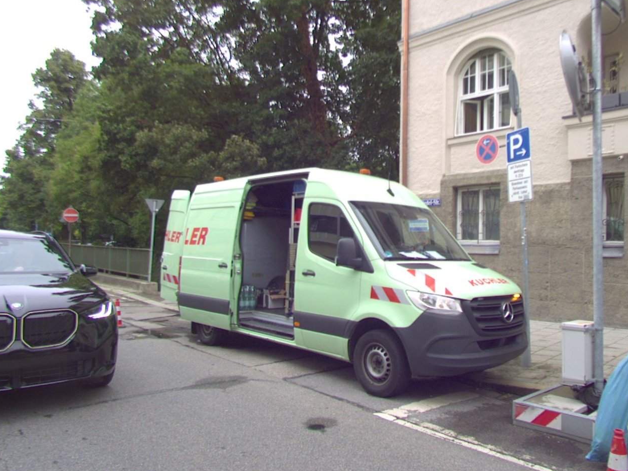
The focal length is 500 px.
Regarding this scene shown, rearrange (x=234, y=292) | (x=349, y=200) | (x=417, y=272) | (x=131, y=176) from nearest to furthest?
1. (x=417, y=272)
2. (x=349, y=200)
3. (x=234, y=292)
4. (x=131, y=176)

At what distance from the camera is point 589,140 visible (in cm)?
900

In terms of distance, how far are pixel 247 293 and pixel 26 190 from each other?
5477 cm

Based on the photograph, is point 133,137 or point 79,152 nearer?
point 133,137

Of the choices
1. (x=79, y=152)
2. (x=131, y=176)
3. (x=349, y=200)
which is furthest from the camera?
(x=79, y=152)

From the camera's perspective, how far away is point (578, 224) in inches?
360

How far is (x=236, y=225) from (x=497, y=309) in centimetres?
389

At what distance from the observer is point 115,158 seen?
2156 cm

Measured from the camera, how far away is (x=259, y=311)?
757 cm

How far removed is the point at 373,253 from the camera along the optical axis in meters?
5.34

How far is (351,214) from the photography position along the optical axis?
223 inches

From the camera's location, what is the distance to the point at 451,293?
15.7 ft

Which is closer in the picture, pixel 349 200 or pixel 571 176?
pixel 349 200

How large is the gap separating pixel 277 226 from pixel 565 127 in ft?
19.5

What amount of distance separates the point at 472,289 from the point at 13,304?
4.24 meters

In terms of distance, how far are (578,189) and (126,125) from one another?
57.8ft

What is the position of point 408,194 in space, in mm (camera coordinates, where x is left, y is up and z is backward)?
(-1254, 527, -6598)

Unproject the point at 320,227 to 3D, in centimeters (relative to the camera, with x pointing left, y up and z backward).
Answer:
(-8, 10, -622)

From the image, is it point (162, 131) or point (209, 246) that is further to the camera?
point (162, 131)

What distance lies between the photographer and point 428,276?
16.3 feet

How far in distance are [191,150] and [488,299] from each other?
17277 millimetres

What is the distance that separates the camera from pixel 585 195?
9026mm

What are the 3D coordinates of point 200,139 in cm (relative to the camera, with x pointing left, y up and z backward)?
(439, 365, -2011)
